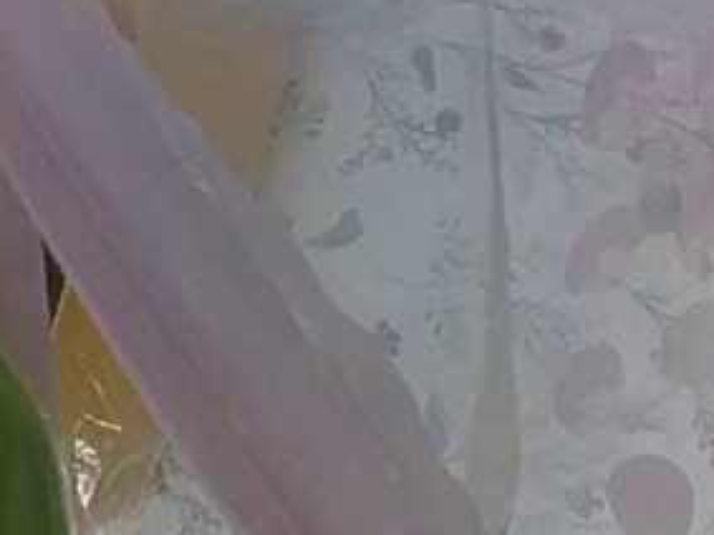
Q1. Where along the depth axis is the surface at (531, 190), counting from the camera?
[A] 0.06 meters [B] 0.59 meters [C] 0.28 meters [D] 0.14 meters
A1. [C] 0.28 meters

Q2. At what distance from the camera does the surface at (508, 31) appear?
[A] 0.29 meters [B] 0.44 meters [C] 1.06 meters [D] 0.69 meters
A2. [A] 0.29 meters

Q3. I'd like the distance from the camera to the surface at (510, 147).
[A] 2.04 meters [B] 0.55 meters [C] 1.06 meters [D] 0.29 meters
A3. [D] 0.29 meters

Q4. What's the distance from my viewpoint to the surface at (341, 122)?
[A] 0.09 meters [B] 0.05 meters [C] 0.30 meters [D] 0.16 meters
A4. [C] 0.30 meters

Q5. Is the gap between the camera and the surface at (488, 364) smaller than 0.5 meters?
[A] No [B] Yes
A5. [B] Yes

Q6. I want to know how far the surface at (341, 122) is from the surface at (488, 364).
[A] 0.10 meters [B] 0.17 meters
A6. [A] 0.10 meters

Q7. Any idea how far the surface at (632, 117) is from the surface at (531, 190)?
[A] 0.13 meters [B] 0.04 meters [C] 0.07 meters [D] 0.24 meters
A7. [B] 0.04 meters

